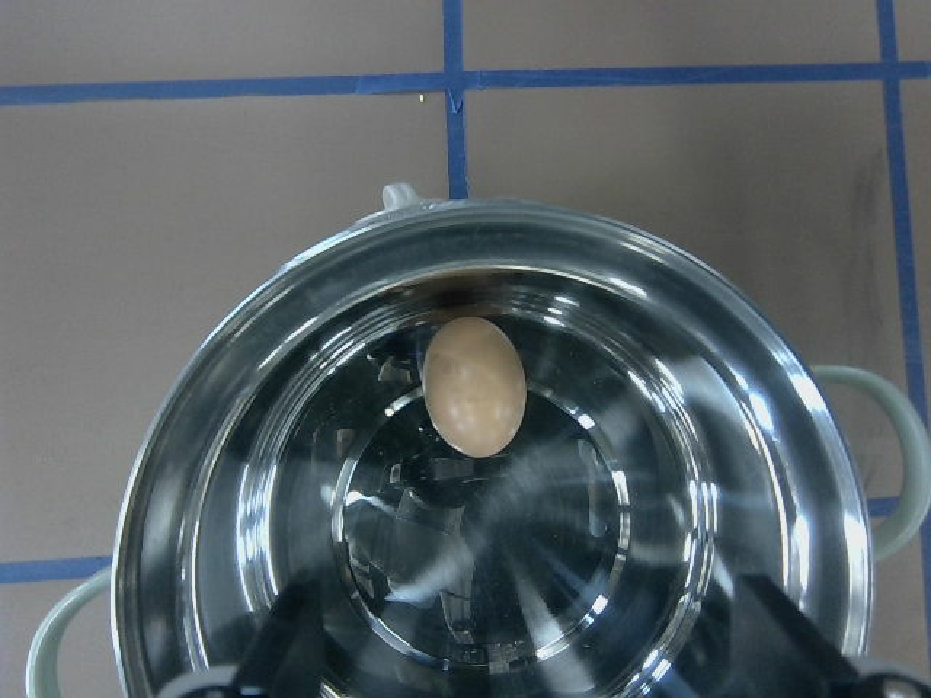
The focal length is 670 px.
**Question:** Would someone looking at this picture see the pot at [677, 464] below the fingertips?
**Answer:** no

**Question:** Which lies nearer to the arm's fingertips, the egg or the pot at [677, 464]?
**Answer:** egg

